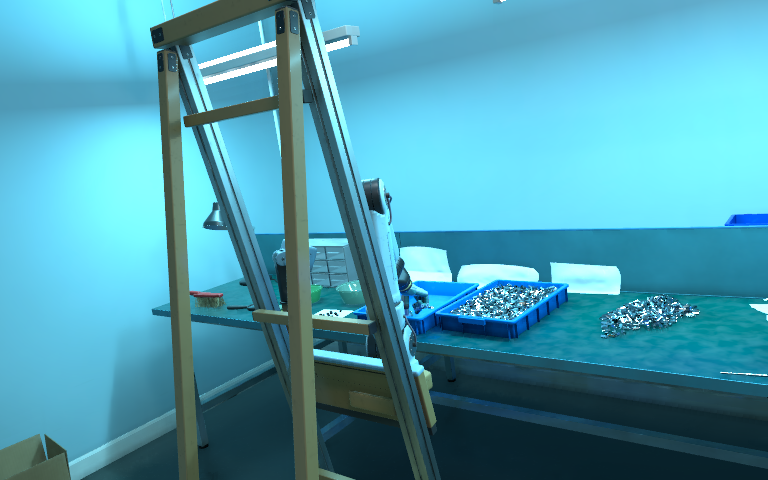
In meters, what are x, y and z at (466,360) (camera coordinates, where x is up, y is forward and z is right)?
(-0.686, 3.345, 0.470)

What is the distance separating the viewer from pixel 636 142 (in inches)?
100.81

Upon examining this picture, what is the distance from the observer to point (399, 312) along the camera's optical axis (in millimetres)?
1623

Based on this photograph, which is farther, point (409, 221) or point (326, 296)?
point (409, 221)

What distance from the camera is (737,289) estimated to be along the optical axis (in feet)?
6.033

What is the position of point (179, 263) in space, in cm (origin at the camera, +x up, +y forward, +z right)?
(-5.7, 142.9, -49.7)

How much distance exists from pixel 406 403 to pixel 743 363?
0.812 m

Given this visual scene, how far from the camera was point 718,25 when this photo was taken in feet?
7.507

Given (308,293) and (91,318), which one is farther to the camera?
(91,318)

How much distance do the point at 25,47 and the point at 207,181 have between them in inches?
43.05

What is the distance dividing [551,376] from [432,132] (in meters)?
1.426

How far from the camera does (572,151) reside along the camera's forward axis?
2.735 m

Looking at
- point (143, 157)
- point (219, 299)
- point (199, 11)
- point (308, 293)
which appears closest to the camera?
point (308, 293)

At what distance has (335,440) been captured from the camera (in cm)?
283.0

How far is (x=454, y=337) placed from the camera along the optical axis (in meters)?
1.846

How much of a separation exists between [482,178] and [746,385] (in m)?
1.871

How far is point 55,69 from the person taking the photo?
8.963ft

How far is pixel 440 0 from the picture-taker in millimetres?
2964

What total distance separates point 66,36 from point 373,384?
2.320 metres

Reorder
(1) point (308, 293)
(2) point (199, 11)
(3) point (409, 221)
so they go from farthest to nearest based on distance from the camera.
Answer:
(3) point (409, 221), (2) point (199, 11), (1) point (308, 293)

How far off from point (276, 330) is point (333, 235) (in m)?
1.193

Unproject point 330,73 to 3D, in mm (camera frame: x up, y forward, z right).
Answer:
(349, 1233, -112)

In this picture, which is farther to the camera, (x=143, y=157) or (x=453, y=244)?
(x=143, y=157)
